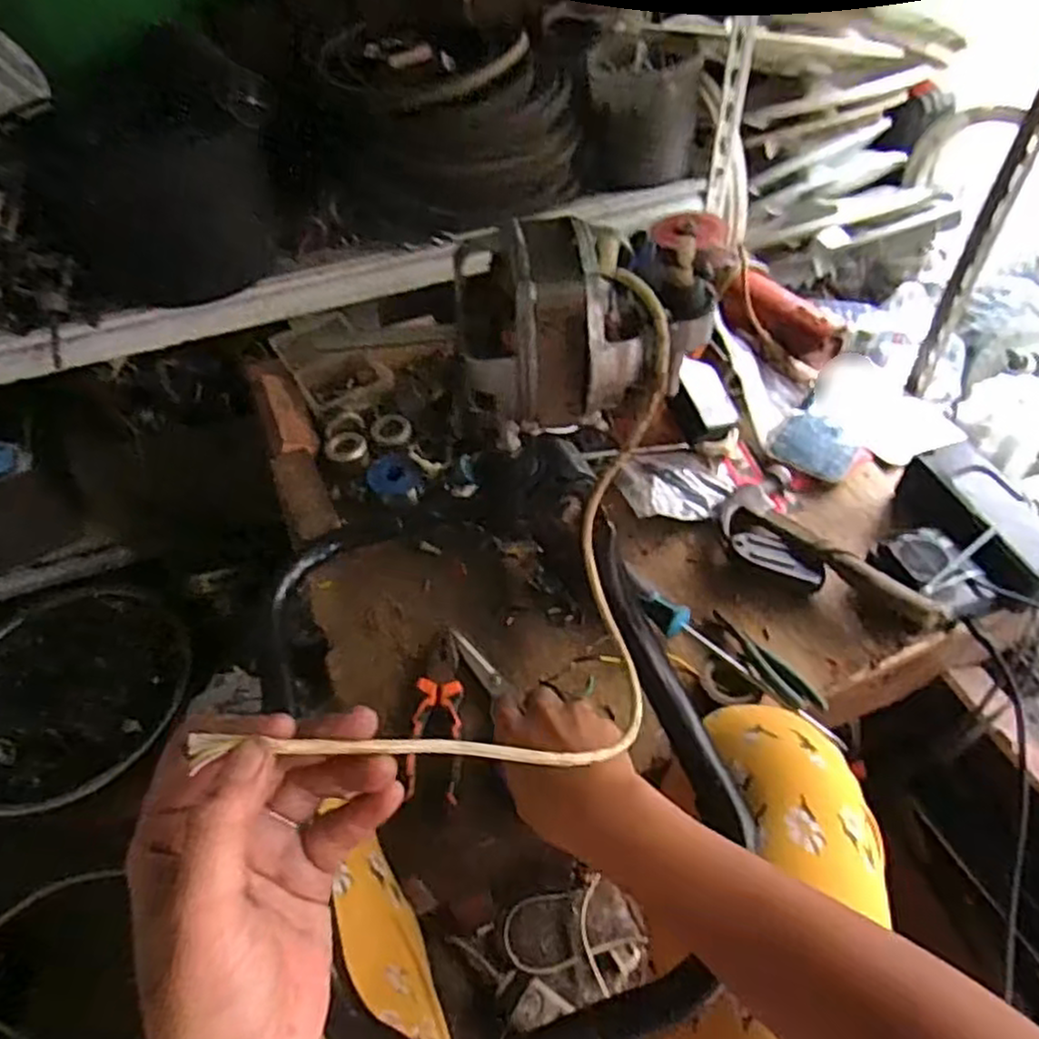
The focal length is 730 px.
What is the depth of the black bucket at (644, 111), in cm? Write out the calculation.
Edge pixels: (637, 34), (637, 189)
Real span ≈ 19.7 cm
Span in pixels = 189 - 34 = 155 px
Depth = focal length · real span / span in pixels = 730 · 19.7 / 155 = 92.8 cm
